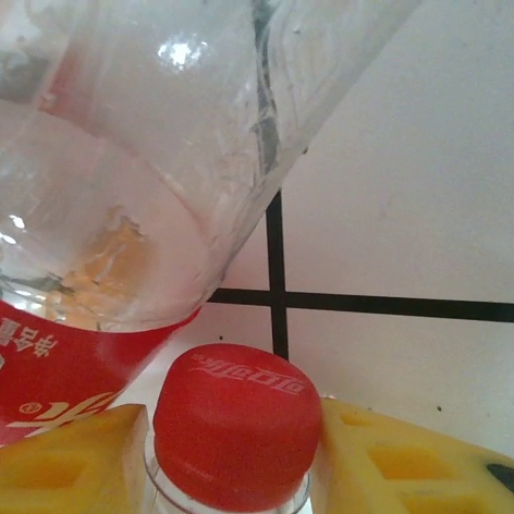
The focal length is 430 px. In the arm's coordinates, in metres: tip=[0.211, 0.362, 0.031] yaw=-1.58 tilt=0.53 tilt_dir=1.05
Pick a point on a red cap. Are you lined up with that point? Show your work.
Red cap: at (239, 418)
Going straight down, the gripper lands at: (224, 424)
Error right in the picture ≈ 0.012 m
Error up in the picture ≈ 0.013 m
Picture right, in the arm's axes = (cos(yaw), sin(yaw)) = (cos(-1.58), sin(-1.58)) = (-0.009, -1.000)
Picture up, in the arm's axes = (-sin(yaw), cos(yaw)) = (1.000, -0.009)
Move = error right × picture right + error up × picture up = 0.012 × (-0.009, -1.000) + 0.013 × (1.000, -0.009) = (0.013, -0.012) m
Goal = tip + move = (0.211, 0.362) + (0.013, -0.012) = (0.224, 0.350) m
Distance to move = √(0.013² + (-0.012)²) = 0.018 m
Lined up (within 0.02 m)? 0.018 < 0.02, so yes
